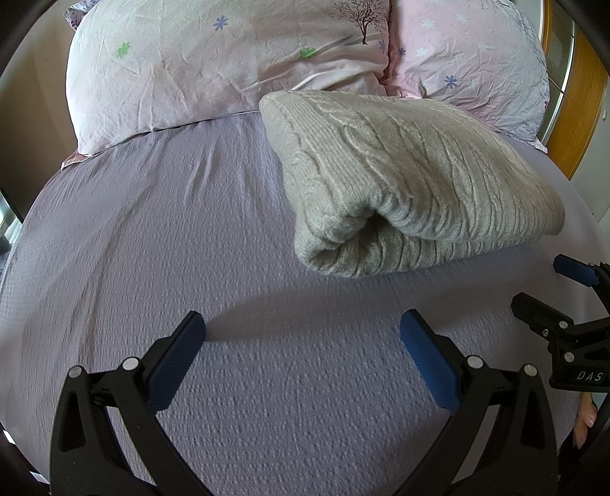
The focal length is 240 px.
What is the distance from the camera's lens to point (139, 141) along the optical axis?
0.241 meters

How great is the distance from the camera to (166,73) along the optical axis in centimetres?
18.7

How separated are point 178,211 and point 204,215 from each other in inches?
1.02

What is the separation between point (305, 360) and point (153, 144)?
0.984ft

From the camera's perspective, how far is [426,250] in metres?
0.113

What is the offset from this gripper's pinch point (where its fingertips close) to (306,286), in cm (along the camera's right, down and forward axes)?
(0.2, -1.6, 0.1)

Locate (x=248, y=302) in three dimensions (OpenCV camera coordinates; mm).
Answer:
(-31, 27, 125)

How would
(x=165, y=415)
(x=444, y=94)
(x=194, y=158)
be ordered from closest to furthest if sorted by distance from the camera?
(x=165, y=415) < (x=194, y=158) < (x=444, y=94)

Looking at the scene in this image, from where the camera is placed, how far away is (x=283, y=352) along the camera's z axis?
109 millimetres

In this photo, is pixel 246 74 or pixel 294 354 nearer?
pixel 294 354

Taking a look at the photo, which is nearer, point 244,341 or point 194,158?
point 244,341

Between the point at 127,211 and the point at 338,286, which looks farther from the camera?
the point at 127,211

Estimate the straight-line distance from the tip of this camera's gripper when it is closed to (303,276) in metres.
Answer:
0.022

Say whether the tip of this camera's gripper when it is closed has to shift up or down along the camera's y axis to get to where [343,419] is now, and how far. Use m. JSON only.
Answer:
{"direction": "down", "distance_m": 0.043}

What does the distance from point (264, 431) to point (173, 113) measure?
344 mm

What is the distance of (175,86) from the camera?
0.675ft

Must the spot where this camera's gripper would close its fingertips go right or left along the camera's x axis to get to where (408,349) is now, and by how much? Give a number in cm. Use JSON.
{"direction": "right", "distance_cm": 5.0}

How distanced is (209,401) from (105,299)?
0.106 m

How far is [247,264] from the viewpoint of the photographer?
13.9cm

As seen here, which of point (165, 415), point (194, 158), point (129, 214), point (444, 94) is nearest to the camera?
point (165, 415)

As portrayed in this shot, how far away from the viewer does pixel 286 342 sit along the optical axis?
11.2 cm

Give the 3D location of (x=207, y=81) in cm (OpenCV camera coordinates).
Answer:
(-11.9, -21.1, 21.5)

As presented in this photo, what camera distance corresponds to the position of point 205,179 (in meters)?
0.187

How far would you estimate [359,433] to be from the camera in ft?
0.276

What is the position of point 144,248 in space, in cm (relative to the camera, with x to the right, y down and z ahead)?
(-11.8, -0.3, 14.6)

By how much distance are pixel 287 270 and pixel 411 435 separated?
116 millimetres

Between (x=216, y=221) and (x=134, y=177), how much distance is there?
139 mm
